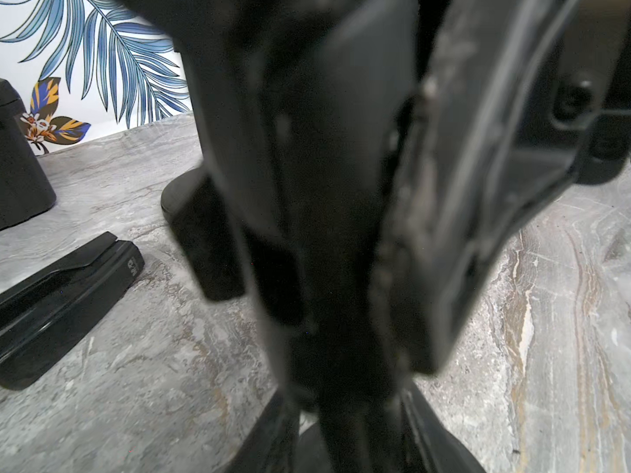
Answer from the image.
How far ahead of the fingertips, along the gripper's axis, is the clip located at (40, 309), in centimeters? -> 7.5 cm
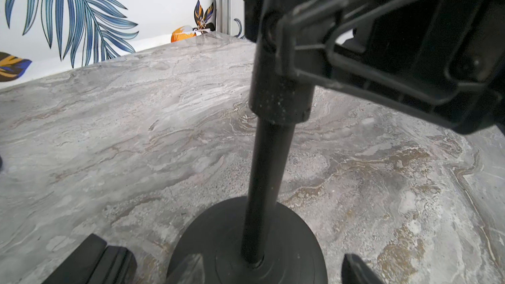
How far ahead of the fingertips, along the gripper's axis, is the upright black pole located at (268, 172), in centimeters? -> 2.0 cm
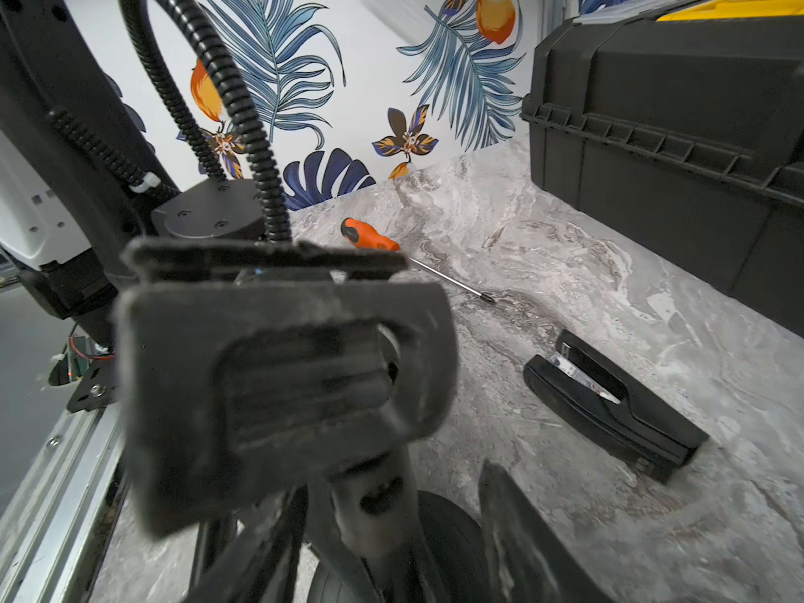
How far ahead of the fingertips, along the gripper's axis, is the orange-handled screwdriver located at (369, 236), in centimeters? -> 38.3 cm
